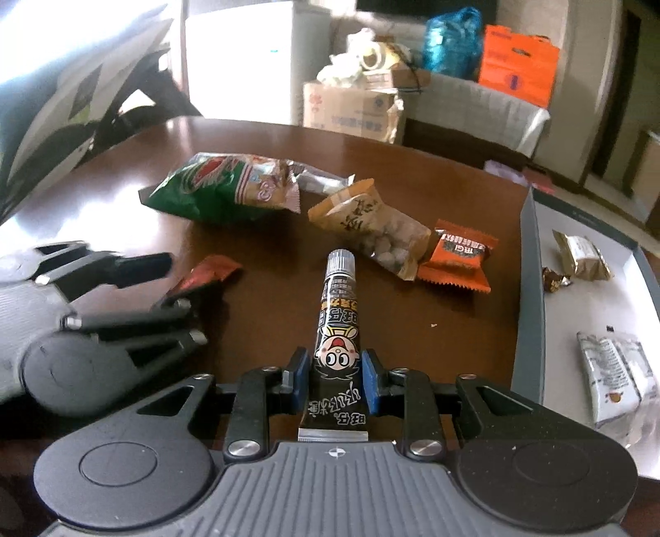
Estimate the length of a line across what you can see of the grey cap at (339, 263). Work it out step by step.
Actual size ≈ 1.9 cm
Edge pixels: (327, 263), (354, 263)
Apparent size = 354 - 327 = 27 px
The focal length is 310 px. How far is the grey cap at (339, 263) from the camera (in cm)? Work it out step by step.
Depth = focal length · actual size / apparent size = 310 · 1.9 / 27 = 21.8 cm
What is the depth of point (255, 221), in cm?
26.9
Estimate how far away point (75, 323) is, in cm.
8.8
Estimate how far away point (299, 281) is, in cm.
21.9
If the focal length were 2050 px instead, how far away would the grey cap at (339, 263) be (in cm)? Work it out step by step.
Depth = focal length · actual size / apparent size = 2050 · 1.9 / 27 = 144.3 cm
